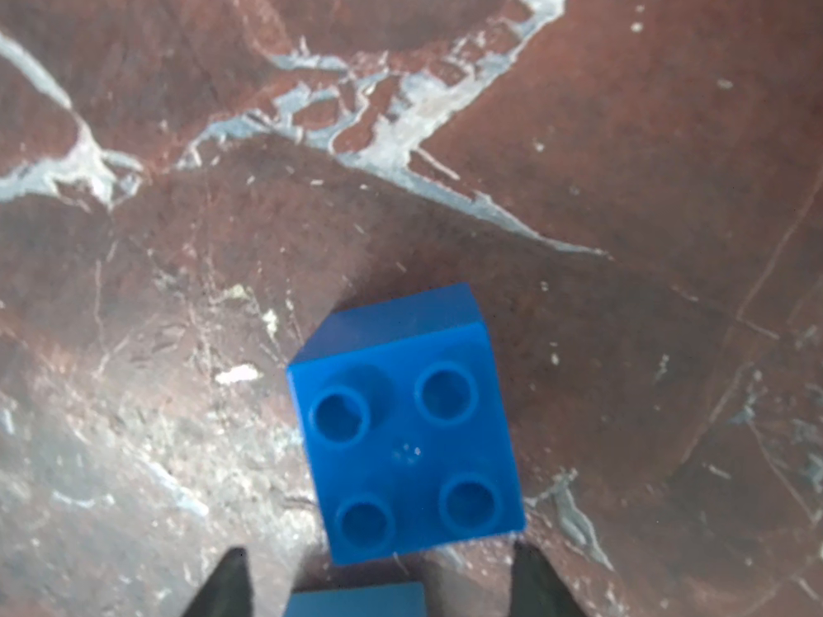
How far sideways must you move the gripper to be aligned with the blue square at [394, 370]?
right 2 mm

Ignoring left-right and up-down, how far ahead of the fingers along the gripper's pointing direction is the blue square at [394, 370]?
8 mm

